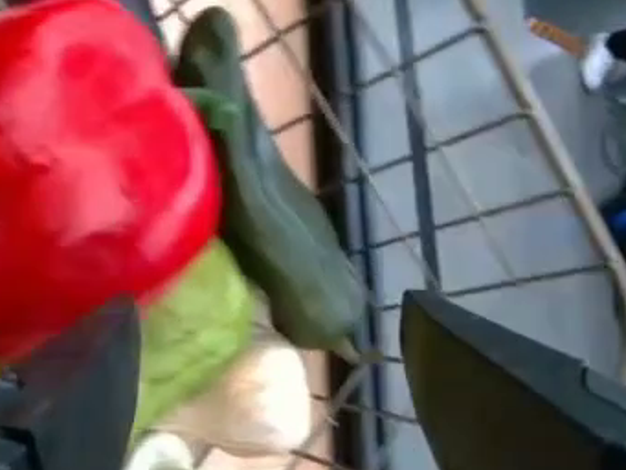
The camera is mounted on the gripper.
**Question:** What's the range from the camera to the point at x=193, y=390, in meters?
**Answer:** 0.186 meters from the camera.

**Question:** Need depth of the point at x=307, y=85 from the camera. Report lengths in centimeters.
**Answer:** Approximately 27.9 centimeters.

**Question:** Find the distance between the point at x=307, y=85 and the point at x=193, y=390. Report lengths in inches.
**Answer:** Straight line: 6.1 inches.

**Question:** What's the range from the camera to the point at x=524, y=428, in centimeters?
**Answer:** Maybe 7.5 centimeters.

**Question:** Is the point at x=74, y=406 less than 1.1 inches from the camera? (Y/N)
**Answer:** N

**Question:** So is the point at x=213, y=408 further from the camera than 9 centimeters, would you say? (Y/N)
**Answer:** Y

